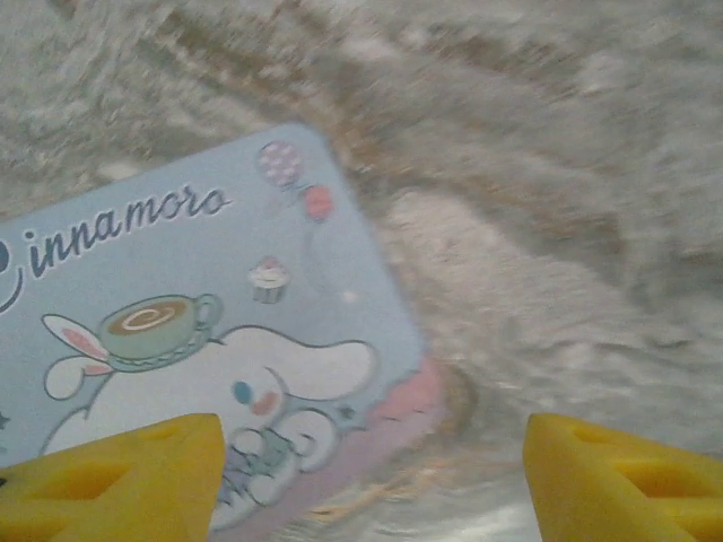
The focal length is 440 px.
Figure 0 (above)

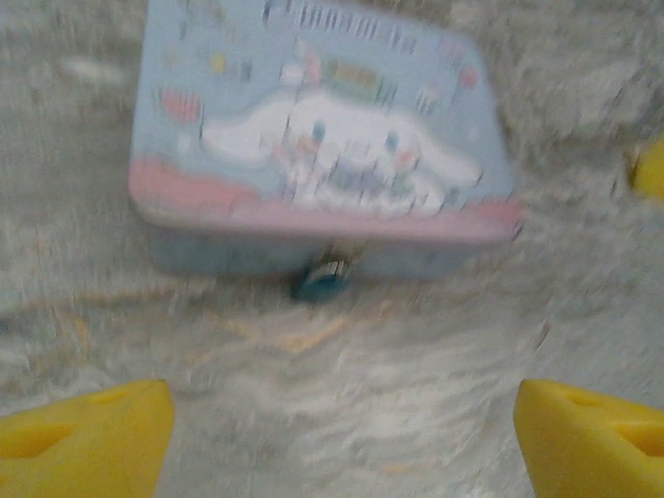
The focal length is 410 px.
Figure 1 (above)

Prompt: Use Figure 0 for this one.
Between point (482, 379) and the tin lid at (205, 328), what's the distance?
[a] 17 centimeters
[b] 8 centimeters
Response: a

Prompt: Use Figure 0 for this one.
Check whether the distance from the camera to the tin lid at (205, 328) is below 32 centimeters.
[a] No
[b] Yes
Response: b

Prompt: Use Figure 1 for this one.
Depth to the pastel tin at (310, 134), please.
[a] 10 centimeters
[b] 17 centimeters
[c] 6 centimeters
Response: b

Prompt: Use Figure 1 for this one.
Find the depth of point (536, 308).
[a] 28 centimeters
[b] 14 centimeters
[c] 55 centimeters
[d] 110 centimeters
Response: a

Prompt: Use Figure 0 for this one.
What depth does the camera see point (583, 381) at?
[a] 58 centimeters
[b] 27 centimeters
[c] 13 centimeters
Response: b

